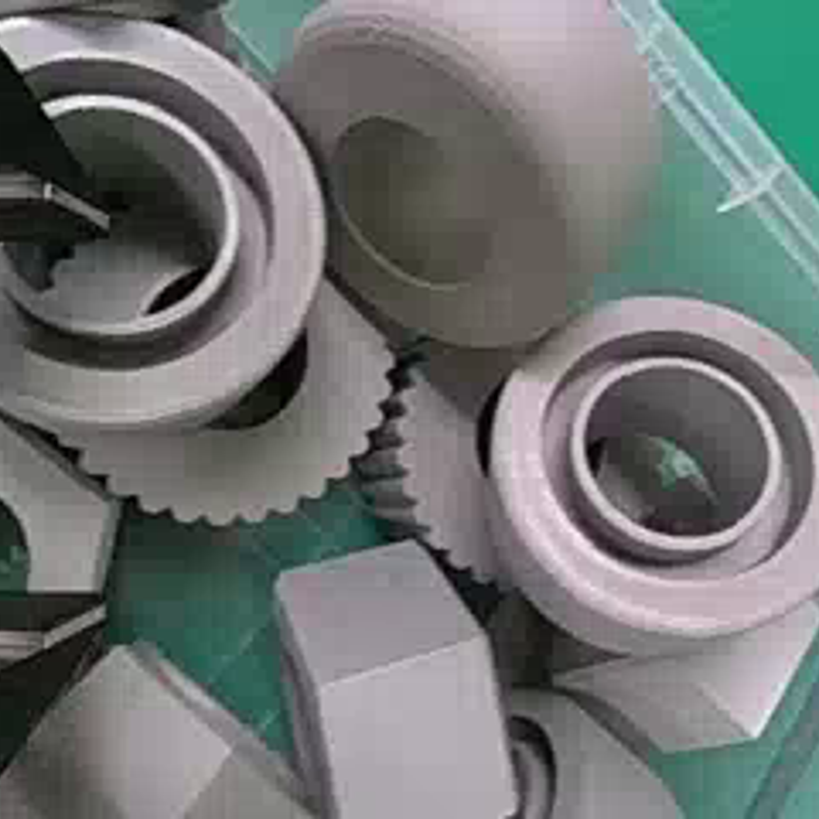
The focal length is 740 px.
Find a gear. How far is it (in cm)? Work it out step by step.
Location: (233, 469)
Edge pixels: (136, 498), (388, 353)
Size in the image = √((388 - 136)² + (498 - 353)²) = 291 px
Actual size ≈ 8.9 cm
Depth = focal length · actual size / size in the image = 740 · 8.9 / 291 = 22.6 cm
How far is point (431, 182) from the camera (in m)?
0.212
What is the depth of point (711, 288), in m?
0.228
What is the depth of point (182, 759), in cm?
17.9
